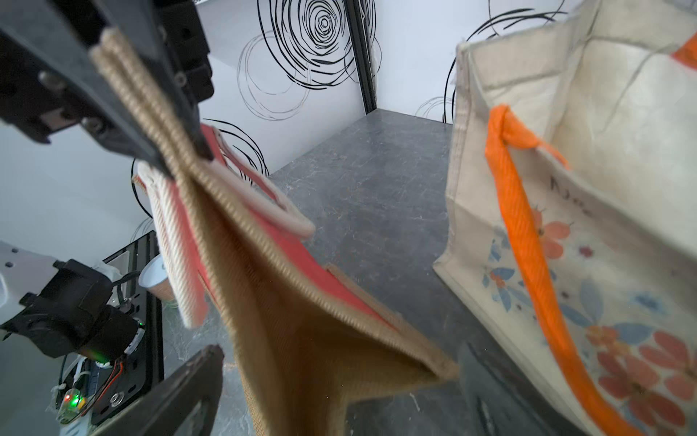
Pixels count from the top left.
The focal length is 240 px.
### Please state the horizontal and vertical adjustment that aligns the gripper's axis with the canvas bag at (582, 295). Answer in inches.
Right: 7.1 inches, then down: 1.8 inches

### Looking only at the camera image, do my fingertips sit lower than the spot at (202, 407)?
No

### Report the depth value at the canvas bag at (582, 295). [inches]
Approximately 7.3 inches

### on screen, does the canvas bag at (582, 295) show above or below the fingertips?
Above

